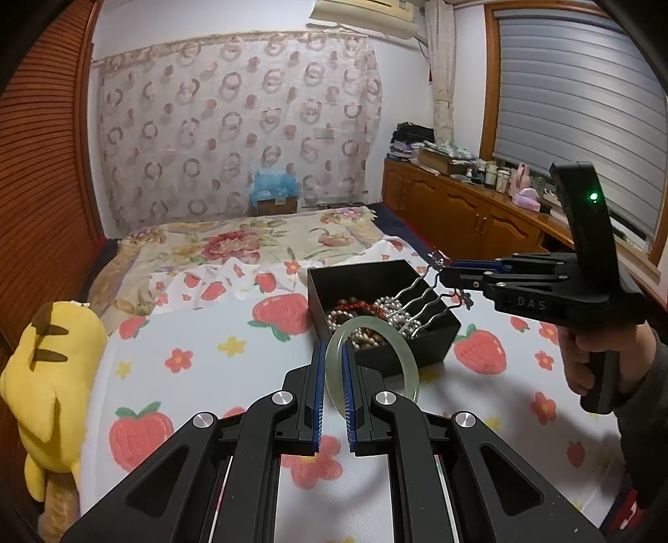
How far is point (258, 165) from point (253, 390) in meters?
1.946

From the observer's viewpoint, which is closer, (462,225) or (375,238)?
(375,238)

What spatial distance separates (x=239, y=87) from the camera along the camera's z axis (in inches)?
53.97

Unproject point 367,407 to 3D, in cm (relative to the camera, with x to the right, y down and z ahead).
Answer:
(1.1, 4.1, 7.8)

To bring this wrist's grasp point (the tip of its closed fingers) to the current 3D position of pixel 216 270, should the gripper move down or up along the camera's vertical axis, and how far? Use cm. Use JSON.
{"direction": "up", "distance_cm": 8.3}

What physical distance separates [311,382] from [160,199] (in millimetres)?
2139

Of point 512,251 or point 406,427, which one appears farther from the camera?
point 512,251

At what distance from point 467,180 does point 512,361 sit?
63.17 inches

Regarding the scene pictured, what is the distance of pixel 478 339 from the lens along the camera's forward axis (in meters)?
0.285

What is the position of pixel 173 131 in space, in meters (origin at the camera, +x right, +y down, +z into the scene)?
(-1.171, -1.117, 1.361)

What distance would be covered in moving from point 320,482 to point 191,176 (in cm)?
205.3

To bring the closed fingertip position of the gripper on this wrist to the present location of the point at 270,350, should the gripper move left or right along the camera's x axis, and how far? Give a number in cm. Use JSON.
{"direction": "left", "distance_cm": 6.8}

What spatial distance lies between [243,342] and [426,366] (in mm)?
203

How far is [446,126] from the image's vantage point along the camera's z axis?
1670 millimetres

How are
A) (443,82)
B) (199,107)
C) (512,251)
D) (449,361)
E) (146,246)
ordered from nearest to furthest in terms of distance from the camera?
(449,361) < (146,246) < (512,251) < (199,107) < (443,82)

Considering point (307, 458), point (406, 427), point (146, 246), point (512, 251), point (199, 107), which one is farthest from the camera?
point (199, 107)

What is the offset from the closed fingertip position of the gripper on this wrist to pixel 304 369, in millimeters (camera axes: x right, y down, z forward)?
(-11, 0, -31)

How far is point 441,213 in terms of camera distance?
1.621m

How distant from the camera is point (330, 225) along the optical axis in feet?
4.130

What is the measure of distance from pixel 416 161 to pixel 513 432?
197.5 cm

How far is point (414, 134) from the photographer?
1.771 metres

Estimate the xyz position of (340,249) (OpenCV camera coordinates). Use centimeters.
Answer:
(2.9, -14.3, 106.1)

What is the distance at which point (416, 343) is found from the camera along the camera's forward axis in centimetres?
21.9

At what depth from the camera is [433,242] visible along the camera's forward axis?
176.8 cm

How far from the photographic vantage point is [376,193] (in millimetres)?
2254

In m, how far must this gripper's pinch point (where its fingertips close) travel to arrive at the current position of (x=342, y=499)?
0.128

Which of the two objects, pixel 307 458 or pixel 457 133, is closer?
pixel 307 458
